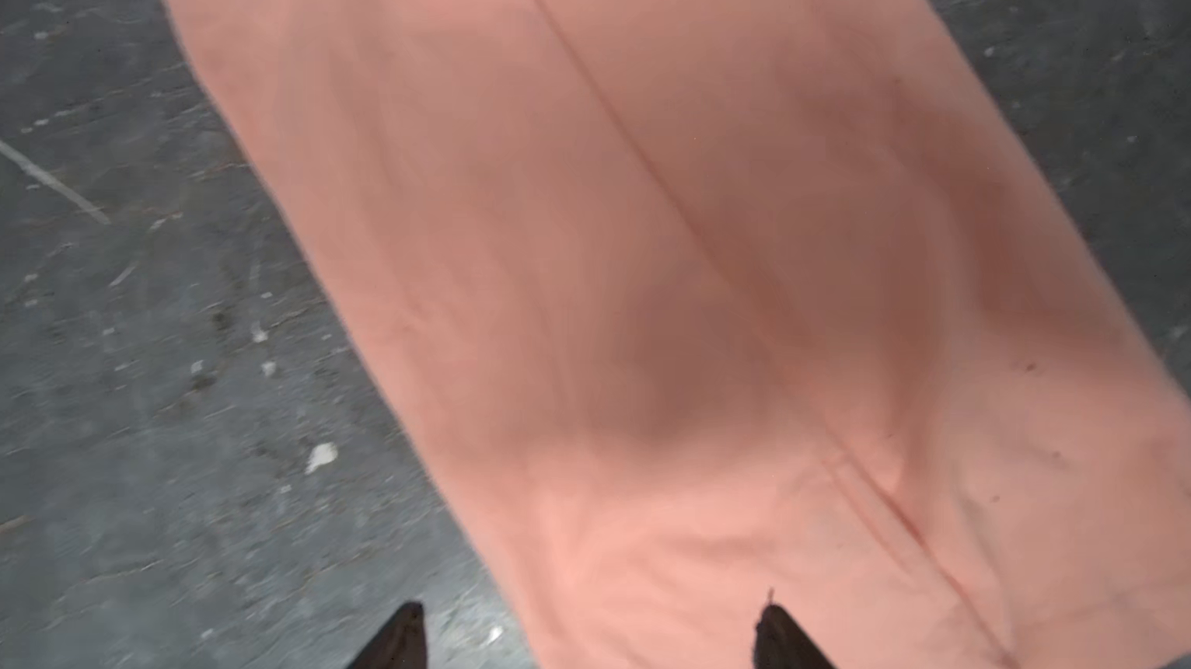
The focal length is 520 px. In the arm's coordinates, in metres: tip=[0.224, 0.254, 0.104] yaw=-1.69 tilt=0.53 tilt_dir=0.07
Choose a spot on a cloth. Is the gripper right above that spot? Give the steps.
Cloth: at (748, 339)
Spot straight below the gripper: (616, 494)
Offset right in the picture ~ 0.047 m
Offset up in the picture ~ 0.051 m
Picture right, in the arm's axes = (cos(yaw), sin(yaw)) = (cos(-1.69), sin(-1.69)) = (-0.119, -0.993)
Picture up, in the arm's axes = (-sin(yaw), cos(yaw)) = (0.993, -0.119)
Move = offset right * picture right + offset up * picture up = 0.047 * (-0.119, -0.993) + 0.051 * (0.993, -0.119) = (0.045, -0.053) m
New position = tip + move = (0.224, 0.254) + (0.045, -0.053) = (0.269, 0.201) m
Distance to move = sqrt(0.045**2 + (-0.053)**2) = 0.070 m
Lined up (within 0.02 m)? 0.070 >= 0.02, so no
